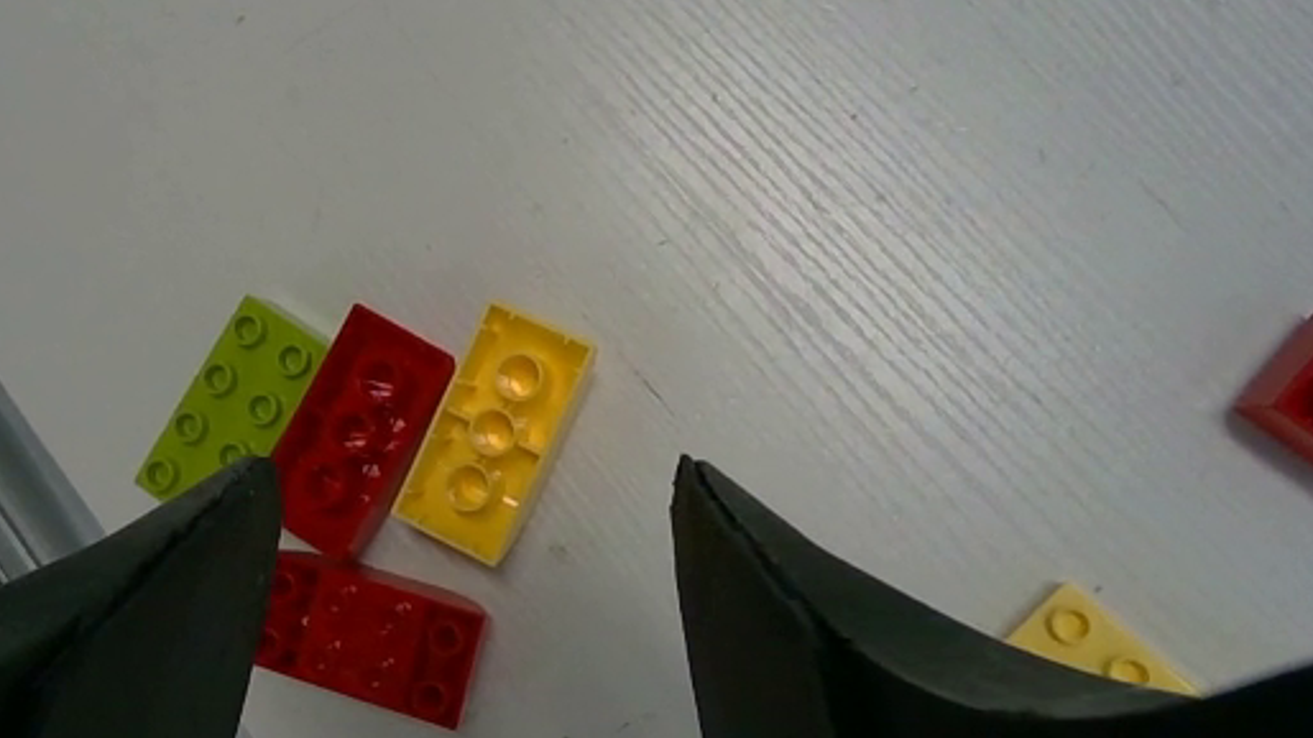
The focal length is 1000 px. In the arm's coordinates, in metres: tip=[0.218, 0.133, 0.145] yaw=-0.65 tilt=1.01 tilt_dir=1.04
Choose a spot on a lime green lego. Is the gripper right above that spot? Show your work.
Lime green lego: pixel (236, 412)
Going straight down, the gripper lands at: (579, 482)
Gap right in the picture ~ -0.095 m
Gap up in the picture ~ 0.019 m
Picture right, in the arm's axes = (cos(yaw), sin(yaw)) = (cos(-0.65), sin(-0.65)) = (0.796, -0.605)
Picture up, in the arm's axes = (-sin(yaw), cos(yaw)) = (0.605, 0.796)
Move = gap right * picture right + gap up * picture up = -0.095 * (0.796, -0.605) + 0.019 * (0.605, 0.796) = (-0.064, 0.073) m
New position = tip + move = (0.218, 0.133) + (-0.064, 0.073) = (0.154, 0.206) m
Distance to move = sqrt((-0.064)**2 + 0.073**2) = 0.097 m
Lined up (within 0.02 m)? 0.097 >= 0.02, so no
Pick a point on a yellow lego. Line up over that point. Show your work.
Yellow lego: pixel (501, 420)
Going straight down, the gripper lands at: (579, 482)
Gap right in the picture ~ -0.019 m
Gap up in the picture ~ 0.016 m
Picture right, in the arm's axes = (cos(yaw), sin(yaw)) = (cos(-0.65), sin(-0.65)) = (0.796, -0.605)
Picture up, in the arm's axes = (-sin(yaw), cos(yaw)) = (0.605, 0.796)
Move = gap right * picture right + gap up * picture up = -0.019 * (0.796, -0.605) + 0.016 * (0.605, 0.796) = (-0.005, 0.024) m
New position = tip + move = (0.218, 0.133) + (-0.005, 0.024) = (0.213, 0.157) m
Distance to move = sqrt((-0.005)**2 + 0.024**2) = 0.025 m
Lined up already (within 0.02 m)? 0.025 >= 0.02, so no
